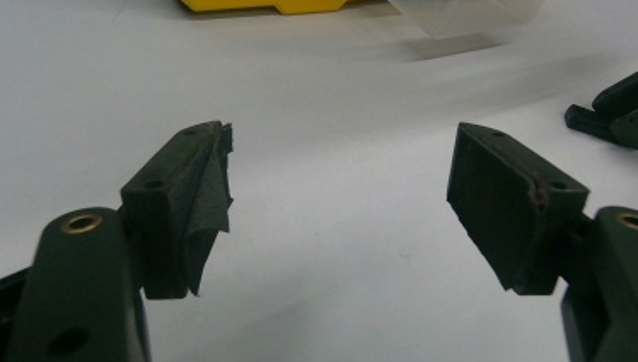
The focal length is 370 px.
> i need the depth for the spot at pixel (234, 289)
Measured from the camera, the spot at pixel (234, 289) is 13.3 centimeters away.
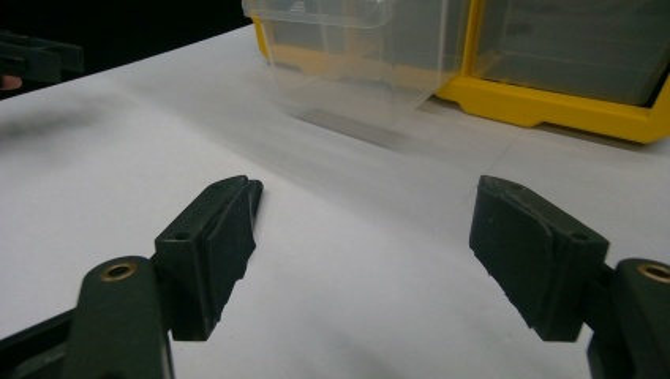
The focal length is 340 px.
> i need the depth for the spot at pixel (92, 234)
Measured from the camera, the spot at pixel (92, 234) is 20.5 centimeters away.
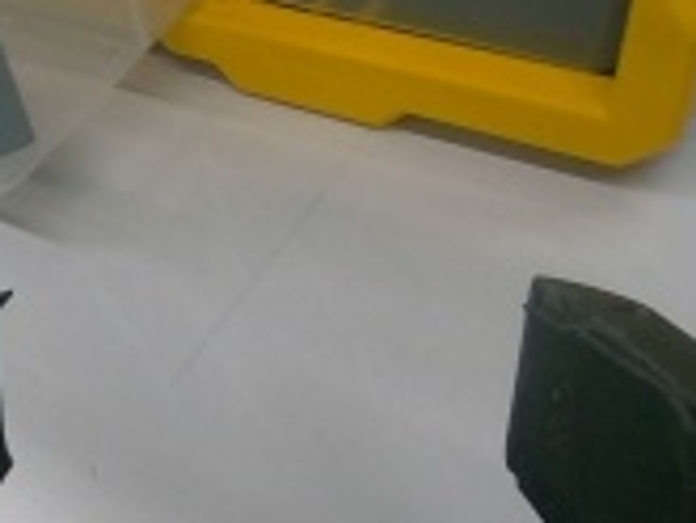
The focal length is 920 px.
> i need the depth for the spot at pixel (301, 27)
Measured from the camera, the spot at pixel (301, 27) is 27.5 centimeters away.
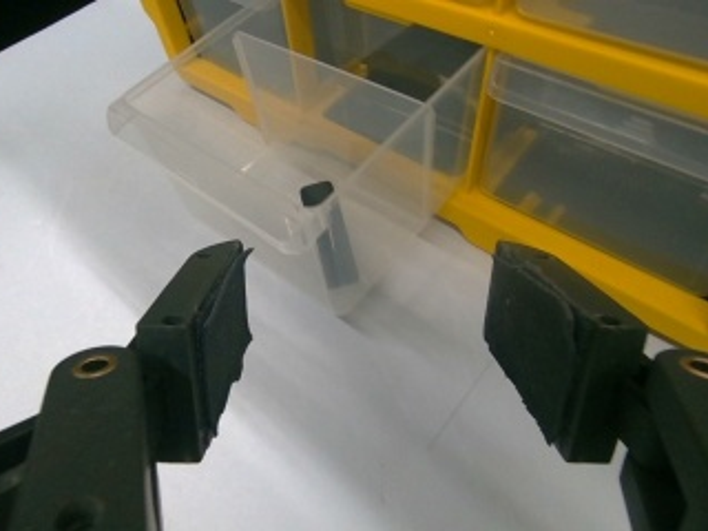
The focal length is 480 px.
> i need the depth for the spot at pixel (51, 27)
Measured from the camera, the spot at pixel (51, 27) is 45.2 centimeters away.
